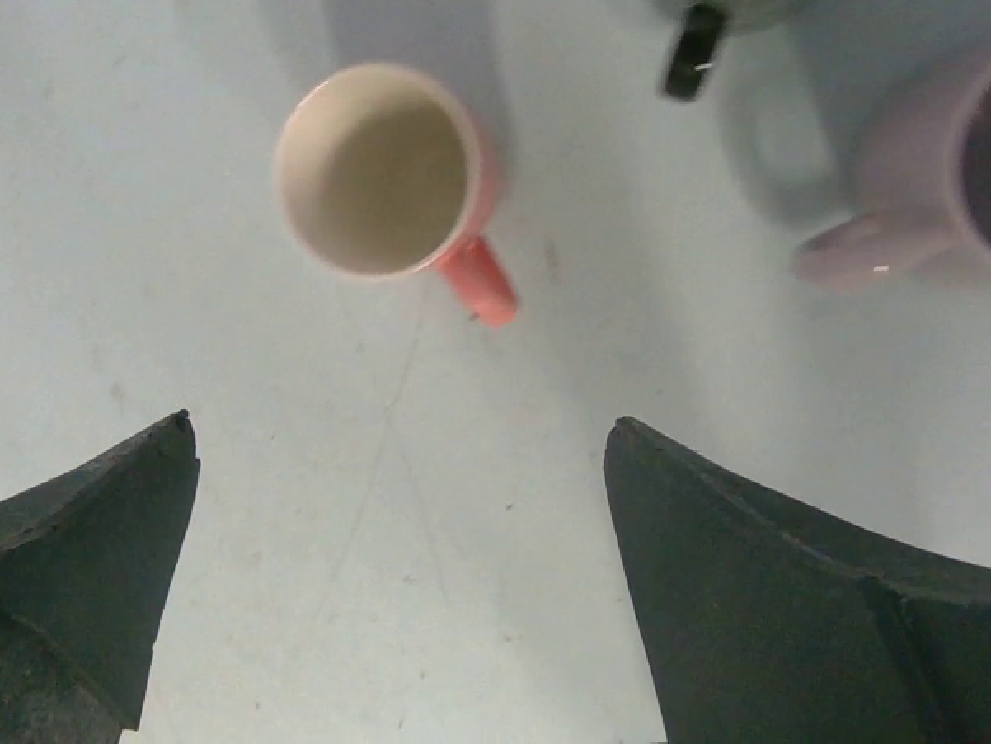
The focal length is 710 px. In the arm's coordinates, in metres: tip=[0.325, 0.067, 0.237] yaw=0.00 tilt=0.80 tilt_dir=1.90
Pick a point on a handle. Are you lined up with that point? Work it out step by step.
Handle: at (879, 244)
Where the gripper would land if it went straight down: (542, 318)
Gap right in the image: about 0.129 m
Gap up in the image: about 0.038 m
Image right, in the arm's axes = (cos(yaw), sin(yaw)) = (cos(0.00), sin(0.00)) = (1.000, 0.000)
Image up, in the arm's axes = (-sin(yaw), cos(yaw)) = (0.000, 1.000)
Move = gap right * image right + gap up * image up = 0.129 * (1.000, 0.000) + 0.038 * (0.000, 1.000) = (0.129, 0.038) m
Goal = tip + move = (0.325, 0.067) + (0.129, 0.038) = (0.454, 0.105) m
Distance to move = sqrt(0.129^2 + 0.038^2) = 0.134 m
Lined up (within 0.02 m)? 0.134 >= 0.02, so no
